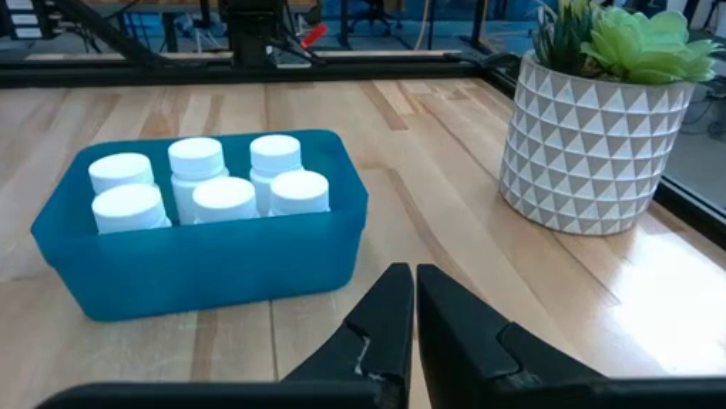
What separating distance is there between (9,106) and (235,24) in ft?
0.98

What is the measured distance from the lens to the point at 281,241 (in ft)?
0.92

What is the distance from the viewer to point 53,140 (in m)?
0.50

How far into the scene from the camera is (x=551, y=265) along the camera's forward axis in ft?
1.12

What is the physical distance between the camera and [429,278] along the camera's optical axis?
0.10 meters

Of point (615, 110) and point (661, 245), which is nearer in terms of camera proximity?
point (615, 110)

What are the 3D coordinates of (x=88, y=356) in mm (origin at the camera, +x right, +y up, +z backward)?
(-153, -85, -262)

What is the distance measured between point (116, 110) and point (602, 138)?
549mm

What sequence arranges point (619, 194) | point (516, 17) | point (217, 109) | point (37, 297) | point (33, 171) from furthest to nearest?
point (516, 17) → point (217, 109) → point (33, 171) → point (619, 194) → point (37, 297)

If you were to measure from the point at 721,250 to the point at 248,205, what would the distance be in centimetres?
37.3

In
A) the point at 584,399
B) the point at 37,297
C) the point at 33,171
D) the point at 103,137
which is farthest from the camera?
the point at 103,137

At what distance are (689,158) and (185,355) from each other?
10.077ft

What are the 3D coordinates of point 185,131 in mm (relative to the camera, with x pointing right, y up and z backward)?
(-201, 82, -535)

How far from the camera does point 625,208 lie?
36.2 cm

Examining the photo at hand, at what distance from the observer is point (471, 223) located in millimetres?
390

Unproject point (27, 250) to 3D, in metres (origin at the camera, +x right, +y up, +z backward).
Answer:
(-0.243, -0.033, -0.343)

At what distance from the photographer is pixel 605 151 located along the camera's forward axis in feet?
1.10

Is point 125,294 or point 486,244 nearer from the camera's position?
point 125,294

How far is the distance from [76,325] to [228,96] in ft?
1.40

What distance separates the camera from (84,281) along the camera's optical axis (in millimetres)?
266

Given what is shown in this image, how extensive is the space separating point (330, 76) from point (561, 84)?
445mm

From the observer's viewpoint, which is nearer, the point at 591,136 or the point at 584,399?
the point at 584,399

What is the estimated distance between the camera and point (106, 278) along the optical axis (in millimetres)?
268
